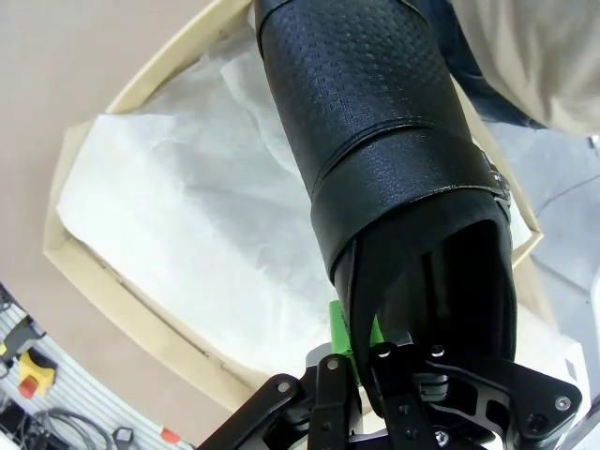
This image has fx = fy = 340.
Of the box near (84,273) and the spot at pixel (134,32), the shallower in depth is the spot at pixel (134,32).
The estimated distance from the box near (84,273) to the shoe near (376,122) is 36.0 centimetres.
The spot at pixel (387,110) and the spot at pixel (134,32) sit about 31.6 centimetres from each other.
